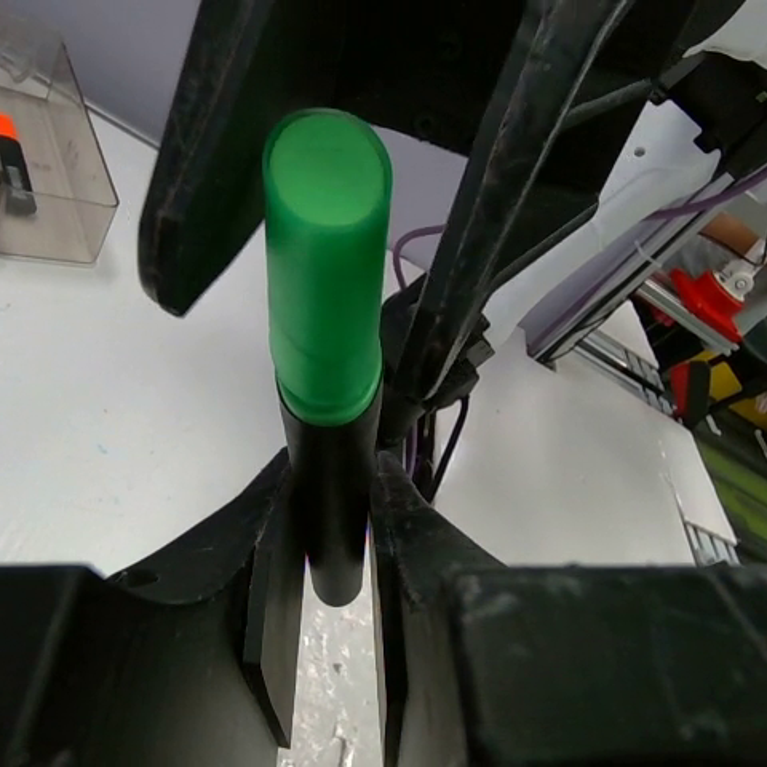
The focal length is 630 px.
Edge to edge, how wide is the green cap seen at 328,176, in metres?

0.014 metres.

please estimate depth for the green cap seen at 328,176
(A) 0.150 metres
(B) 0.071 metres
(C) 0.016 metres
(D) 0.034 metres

(B) 0.071 metres

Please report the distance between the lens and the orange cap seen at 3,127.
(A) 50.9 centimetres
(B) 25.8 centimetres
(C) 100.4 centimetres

(A) 50.9 centimetres

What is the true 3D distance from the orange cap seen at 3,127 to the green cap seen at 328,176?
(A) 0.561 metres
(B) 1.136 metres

(A) 0.561 metres

